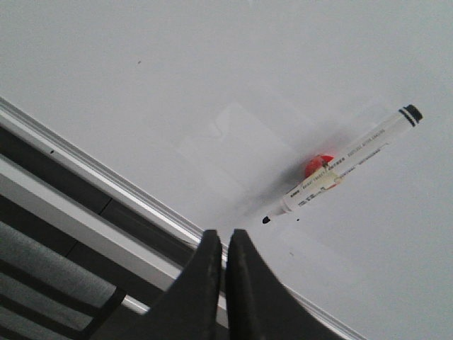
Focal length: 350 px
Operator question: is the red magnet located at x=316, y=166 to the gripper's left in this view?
no
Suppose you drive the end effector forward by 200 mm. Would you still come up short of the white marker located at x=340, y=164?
no
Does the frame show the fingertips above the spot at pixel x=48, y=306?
yes
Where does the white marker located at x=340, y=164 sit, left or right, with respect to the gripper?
right
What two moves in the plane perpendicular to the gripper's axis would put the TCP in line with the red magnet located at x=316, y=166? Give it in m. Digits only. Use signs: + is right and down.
(0.070, 0.027)
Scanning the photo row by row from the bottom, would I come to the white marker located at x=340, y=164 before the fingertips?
no
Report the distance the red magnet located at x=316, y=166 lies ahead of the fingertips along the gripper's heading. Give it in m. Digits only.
0.144
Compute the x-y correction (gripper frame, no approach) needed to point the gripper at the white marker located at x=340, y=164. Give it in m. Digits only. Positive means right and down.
(0.083, 0.021)
